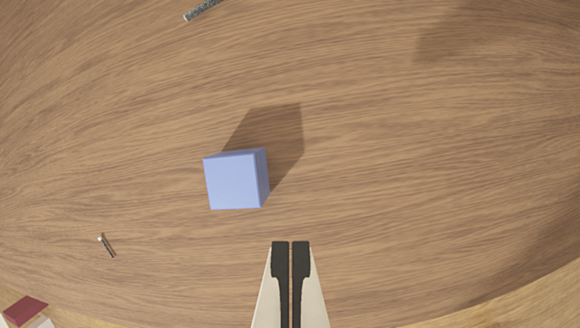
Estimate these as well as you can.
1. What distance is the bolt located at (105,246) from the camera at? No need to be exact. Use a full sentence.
The distance between the lens and the bolt located at (105,246) is 232 mm.
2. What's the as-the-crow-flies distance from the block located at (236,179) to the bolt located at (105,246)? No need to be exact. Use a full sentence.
The distance separating the block located at (236,179) and the bolt located at (105,246) is roughly 194 mm.
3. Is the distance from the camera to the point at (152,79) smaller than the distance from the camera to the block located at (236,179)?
No
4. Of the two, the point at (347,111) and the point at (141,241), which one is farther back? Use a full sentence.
Checking the point at (347,111) against the point at (141,241), the farther from the camera turns out to be the point at (141,241).
